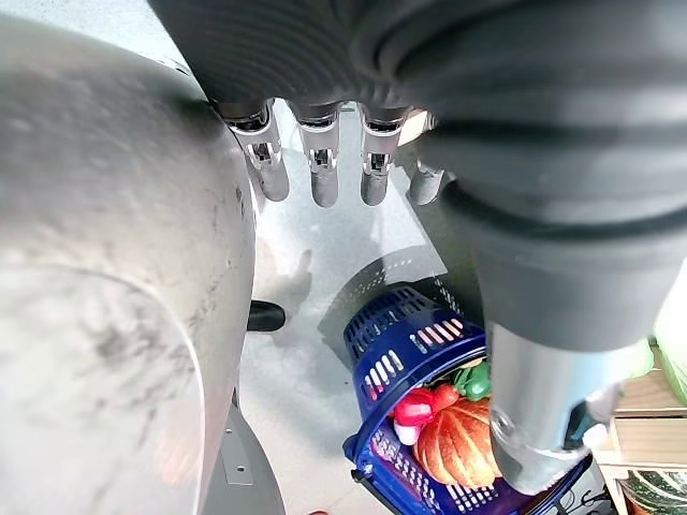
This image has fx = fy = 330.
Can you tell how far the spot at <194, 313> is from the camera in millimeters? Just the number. 74
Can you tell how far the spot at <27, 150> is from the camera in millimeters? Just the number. 54
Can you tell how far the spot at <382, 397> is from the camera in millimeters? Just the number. 461
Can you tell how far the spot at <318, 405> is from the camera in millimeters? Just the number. 899
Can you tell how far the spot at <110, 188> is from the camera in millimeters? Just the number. 62
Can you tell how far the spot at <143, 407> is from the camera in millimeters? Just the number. 65
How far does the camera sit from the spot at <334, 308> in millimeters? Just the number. 768
